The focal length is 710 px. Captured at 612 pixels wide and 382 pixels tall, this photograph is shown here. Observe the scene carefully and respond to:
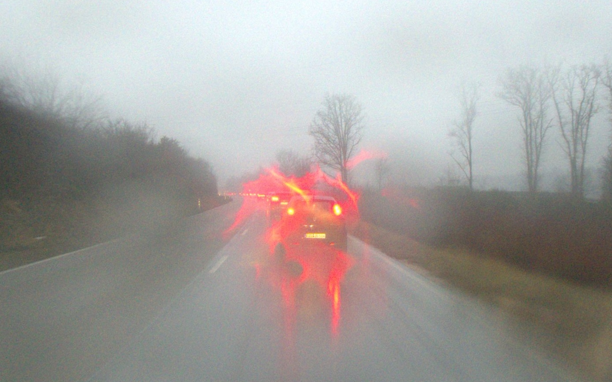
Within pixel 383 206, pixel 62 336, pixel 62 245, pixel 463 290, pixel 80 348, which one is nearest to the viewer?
pixel 80 348

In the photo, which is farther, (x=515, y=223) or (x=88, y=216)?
(x=88, y=216)

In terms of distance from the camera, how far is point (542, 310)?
930 cm

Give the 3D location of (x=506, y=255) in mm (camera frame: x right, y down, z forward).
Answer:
(6190, 1888, 21861)

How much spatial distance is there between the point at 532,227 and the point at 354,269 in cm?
748

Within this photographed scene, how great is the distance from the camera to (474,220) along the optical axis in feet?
91.7

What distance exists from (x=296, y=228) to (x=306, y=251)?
22.4 inches

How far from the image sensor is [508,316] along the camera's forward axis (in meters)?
9.32

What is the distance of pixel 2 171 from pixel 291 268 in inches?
595

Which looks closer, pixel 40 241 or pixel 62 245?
pixel 62 245

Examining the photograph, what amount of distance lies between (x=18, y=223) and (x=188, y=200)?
3322 cm

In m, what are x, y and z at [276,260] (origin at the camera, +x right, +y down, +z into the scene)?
(-0.68, 1.58, 16.75)

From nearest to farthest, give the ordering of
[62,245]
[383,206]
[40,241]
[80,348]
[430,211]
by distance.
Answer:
[80,348]
[62,245]
[40,241]
[430,211]
[383,206]

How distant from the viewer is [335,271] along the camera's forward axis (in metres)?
16.7

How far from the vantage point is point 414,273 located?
14400mm

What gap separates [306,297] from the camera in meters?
16.8

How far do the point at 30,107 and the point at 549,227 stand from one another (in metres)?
23.6

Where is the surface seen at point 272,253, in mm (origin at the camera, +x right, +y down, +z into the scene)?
(-793, 1405, 16714)

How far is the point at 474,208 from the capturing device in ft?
94.2

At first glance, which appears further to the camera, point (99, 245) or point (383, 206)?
point (383, 206)

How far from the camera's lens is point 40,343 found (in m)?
7.22

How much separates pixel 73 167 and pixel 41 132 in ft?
9.22

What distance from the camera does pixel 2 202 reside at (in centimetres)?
2482
